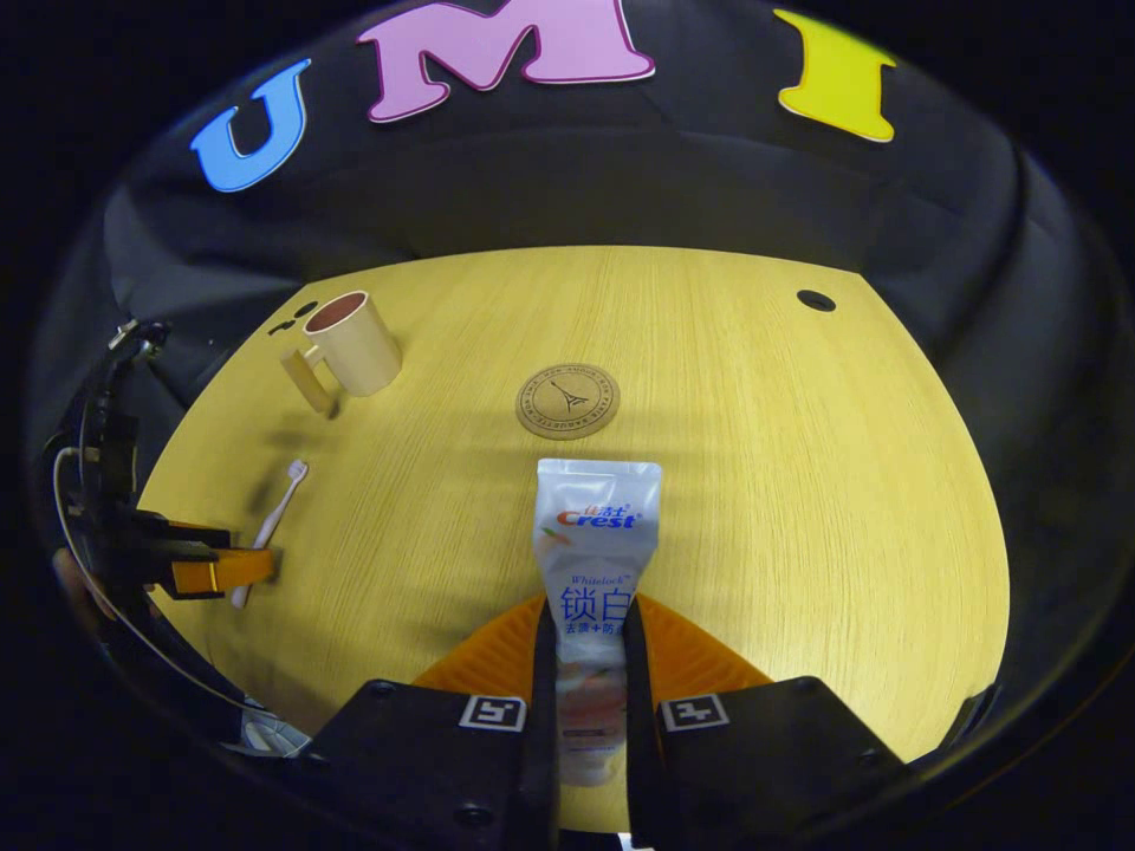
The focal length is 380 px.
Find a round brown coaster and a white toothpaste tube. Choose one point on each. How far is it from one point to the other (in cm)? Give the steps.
Round brown coaster: at (566, 397), depth ≈ 34.5 cm
White toothpaste tube: at (577, 557), depth ≈ 12.0 cm
Gap in the image plane ≈ 8.6 cm
Depth gap = 34.5 - 12.0 = 22.5 cm
Total distance = √(gap in the image plane² + depth gap²) = √(8.6² + 22.5²) = 24.1 cm
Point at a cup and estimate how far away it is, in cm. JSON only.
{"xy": [345, 332], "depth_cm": 29.6}
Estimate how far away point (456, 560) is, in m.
0.246
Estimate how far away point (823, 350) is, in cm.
37.1
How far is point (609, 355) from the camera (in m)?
0.383
